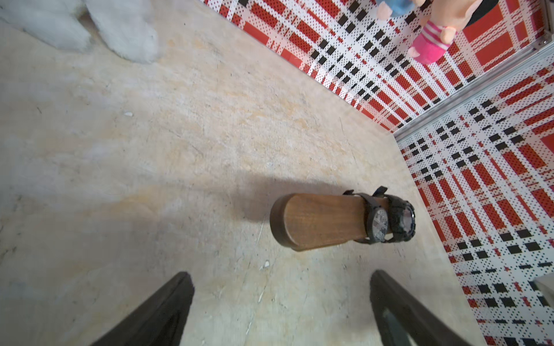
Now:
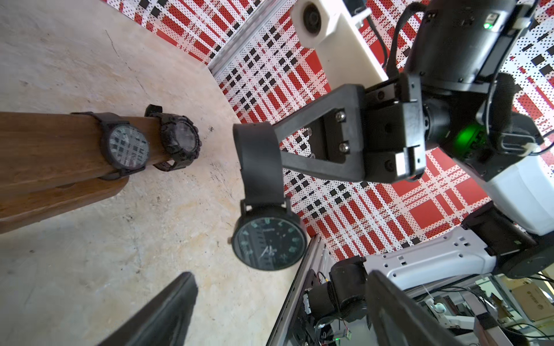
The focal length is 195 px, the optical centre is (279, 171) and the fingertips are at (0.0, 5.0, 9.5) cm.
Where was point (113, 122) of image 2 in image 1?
[375, 205]
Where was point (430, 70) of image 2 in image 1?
out of view
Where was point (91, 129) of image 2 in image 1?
[362, 207]
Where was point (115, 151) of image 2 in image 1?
[373, 227]
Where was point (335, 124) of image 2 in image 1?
out of view
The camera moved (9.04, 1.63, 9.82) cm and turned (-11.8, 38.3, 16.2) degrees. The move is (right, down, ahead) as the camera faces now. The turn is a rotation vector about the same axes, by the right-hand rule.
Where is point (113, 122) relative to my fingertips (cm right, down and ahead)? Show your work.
In image 1: (375, 205)
Lens distortion: small
Without the rotation = (375, 205) rotated by (11.8, -38.3, -16.2) degrees = (238, 155)
Disparity in x = 238 - 113 = 125 px
Pixels from centre = 238 - 279 = -41 px
Depth = (focal length * move right - pixels from centre * move ahead) / disparity = (195 * 9.04 - (-41) * 9.82) / 125 = (1762.8 - (-402.62)) / 125 = 2165.42 / 125 = 17.3 cm
Right of the camera: about -14.8 cm
Down from the camera: about -4.1 cm
Offset = (right, down, depth) - fingertips = (-14.8, -4.1, 17.3) - (0.0, 5.0, 9.5) = (-14.8, -9.1, 7.8) cm
Between the fingers? no
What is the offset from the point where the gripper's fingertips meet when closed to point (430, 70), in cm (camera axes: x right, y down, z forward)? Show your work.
In image 1: out of view, so can't triangulate
Depth by eye: about 16.5 cm
Right of the camera: about 12.7 cm
Down from the camera: about -8.0 cm
Offset = (right, down, depth) - fingertips = (12.7, -8.0, 16.5) - (0.0, 5.0, 9.5) = (12.7, -13.0, 7.0) cm
Between the fingers? no
